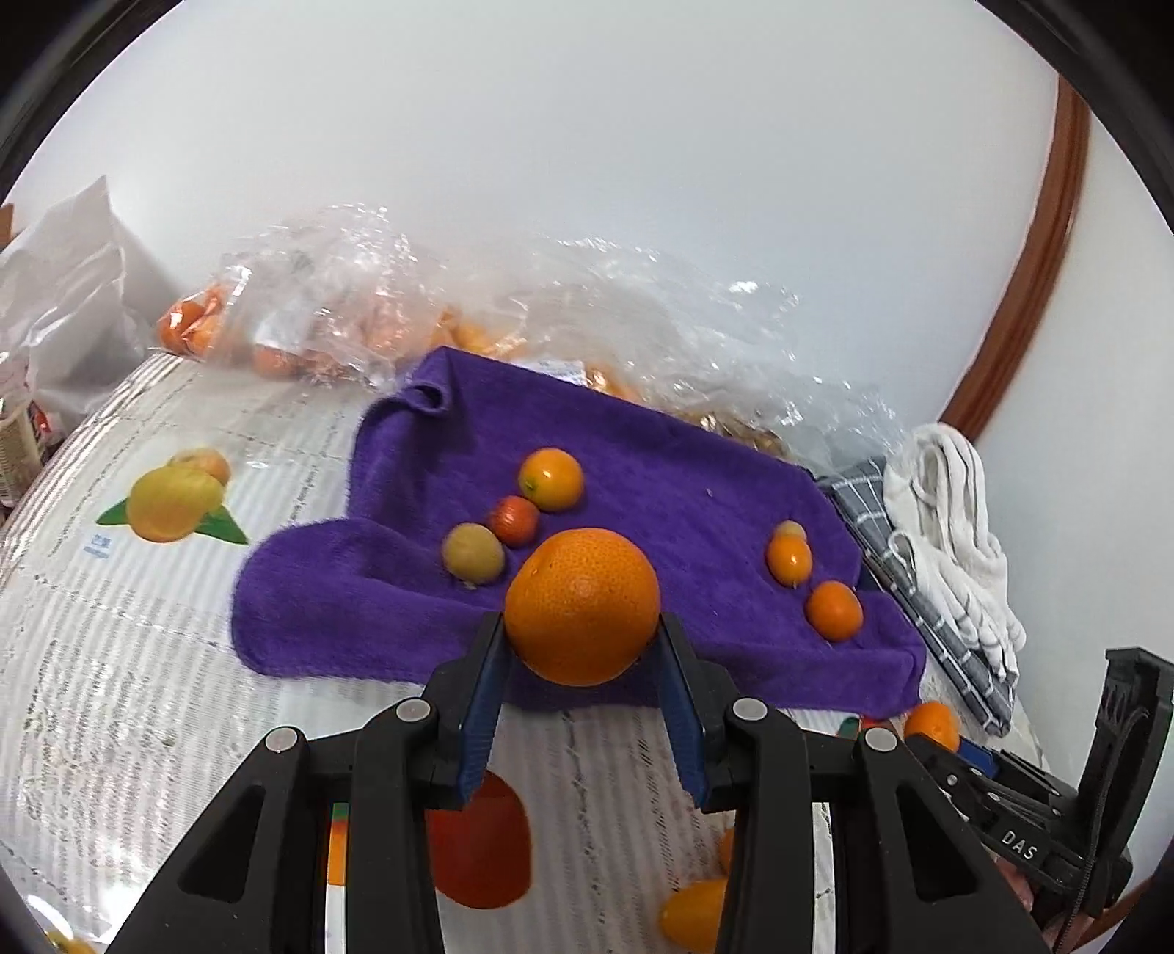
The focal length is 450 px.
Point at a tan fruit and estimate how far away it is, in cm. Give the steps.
Pixel: (474, 555)
Opposite edges: (449, 533), (498, 577)
Size in the image = sqrt((498 - 449)^2 + (577 - 533)^2) = 66 px
True size: about 2.7 cm
Depth = focal length * true size / size in the image = 450 * 2.7 / 66 = 18.4 cm
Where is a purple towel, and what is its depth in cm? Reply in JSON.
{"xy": [661, 470], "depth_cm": 33.3}
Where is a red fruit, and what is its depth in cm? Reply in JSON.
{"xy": [514, 520], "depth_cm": 20.6}
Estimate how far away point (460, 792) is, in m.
0.062
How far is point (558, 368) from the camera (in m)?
0.324
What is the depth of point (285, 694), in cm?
12.3
